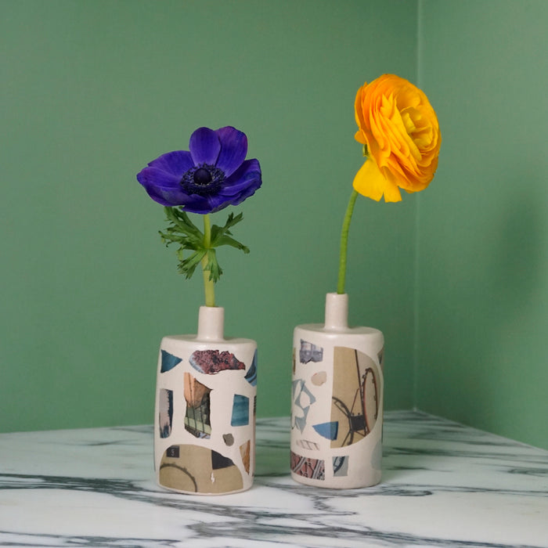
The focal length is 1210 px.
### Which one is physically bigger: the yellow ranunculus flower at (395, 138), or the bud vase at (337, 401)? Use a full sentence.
In actual size, the bigger of the bud vase at (337, 401) and the yellow ranunculus flower at (395, 138) is the bud vase.

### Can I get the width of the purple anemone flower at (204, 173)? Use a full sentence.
The real-world width of the purple anemone flower at (204, 173) is close to 0.072 metres.

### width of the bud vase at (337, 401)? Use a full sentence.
For the bud vase at (337, 401), the width is 0.057 metres.

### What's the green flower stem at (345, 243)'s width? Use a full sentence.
The width of the green flower stem at (345, 243) is 0.005 metres.

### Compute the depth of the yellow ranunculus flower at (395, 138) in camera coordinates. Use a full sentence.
From the viewpoint of this photo, the yellow ranunculus flower at (395, 138) is 0.753 metres away.

